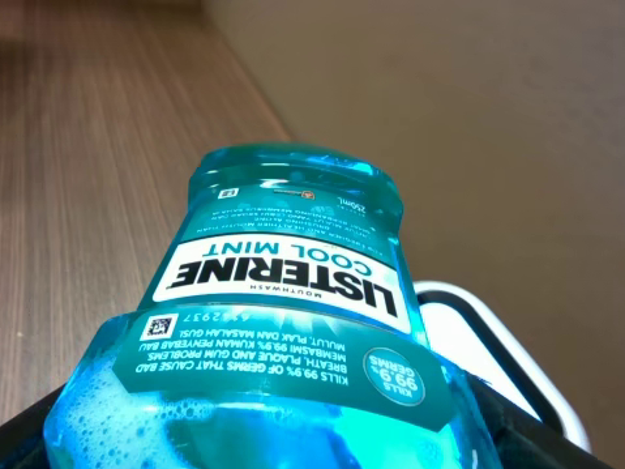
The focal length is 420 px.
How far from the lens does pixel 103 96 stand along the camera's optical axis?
426 millimetres

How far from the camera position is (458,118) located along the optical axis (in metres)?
0.255

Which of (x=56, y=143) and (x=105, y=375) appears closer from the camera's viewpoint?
(x=105, y=375)

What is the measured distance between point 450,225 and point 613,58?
4.58 inches

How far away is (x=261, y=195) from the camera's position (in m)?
0.114

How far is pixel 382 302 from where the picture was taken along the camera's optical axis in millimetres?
92

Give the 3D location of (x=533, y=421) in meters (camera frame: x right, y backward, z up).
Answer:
(0.036, -0.071, -0.030)

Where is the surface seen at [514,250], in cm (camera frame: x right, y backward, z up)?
(10.5, -22.9, -0.8)

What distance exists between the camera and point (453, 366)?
0.262 feet

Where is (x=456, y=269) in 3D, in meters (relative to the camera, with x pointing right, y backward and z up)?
(0.087, -0.267, -0.022)

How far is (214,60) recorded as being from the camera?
567 millimetres

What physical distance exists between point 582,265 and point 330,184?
141 millimetres

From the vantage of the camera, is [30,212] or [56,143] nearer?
[30,212]

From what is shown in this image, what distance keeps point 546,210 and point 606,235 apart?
29 millimetres

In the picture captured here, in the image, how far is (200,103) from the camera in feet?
1.513

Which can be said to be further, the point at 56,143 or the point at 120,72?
the point at 120,72

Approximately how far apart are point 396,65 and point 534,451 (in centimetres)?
28.2

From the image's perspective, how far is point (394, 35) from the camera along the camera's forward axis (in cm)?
29.9

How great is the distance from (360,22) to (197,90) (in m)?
0.229

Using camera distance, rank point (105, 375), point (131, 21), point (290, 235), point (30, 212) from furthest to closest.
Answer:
point (131, 21), point (30, 212), point (290, 235), point (105, 375)

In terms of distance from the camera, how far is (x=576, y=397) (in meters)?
0.206

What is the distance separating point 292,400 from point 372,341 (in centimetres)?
2.0

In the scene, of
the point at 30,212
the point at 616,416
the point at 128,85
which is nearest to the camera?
the point at 616,416
